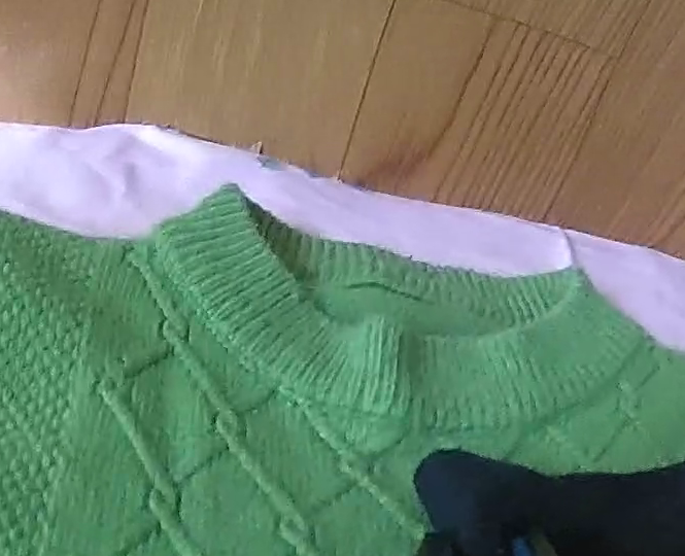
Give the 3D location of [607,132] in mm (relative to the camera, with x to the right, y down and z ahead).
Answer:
(100, -58, 282)

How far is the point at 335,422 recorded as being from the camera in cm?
17.9

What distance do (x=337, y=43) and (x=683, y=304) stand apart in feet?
0.554

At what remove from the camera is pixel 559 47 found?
0.263 metres

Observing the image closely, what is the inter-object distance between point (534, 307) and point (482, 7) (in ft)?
0.354

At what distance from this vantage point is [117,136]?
0.894 ft

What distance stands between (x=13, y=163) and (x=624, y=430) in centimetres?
21.3

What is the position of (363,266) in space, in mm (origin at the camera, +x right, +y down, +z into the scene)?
(6, -3, 221)

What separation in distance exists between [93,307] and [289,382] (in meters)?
0.053

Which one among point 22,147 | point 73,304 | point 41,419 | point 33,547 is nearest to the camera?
point 33,547

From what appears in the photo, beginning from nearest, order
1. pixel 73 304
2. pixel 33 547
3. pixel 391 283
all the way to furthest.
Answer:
1. pixel 33 547
2. pixel 73 304
3. pixel 391 283

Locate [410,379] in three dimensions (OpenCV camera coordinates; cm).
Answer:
(1.7, 2.5, 18.8)

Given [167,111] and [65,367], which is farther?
[167,111]

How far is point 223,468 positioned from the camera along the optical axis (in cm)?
16.2

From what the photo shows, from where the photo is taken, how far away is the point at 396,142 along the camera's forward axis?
0.289 m

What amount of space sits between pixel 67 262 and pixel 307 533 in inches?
3.68

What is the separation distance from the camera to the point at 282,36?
0.265 metres

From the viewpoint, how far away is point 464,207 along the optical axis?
0.303 metres

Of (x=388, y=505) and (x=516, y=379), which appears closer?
(x=388, y=505)

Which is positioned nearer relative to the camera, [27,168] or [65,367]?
[65,367]

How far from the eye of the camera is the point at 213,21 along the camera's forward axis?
10.29 inches

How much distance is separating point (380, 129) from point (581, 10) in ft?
0.281

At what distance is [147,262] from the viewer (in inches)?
7.87
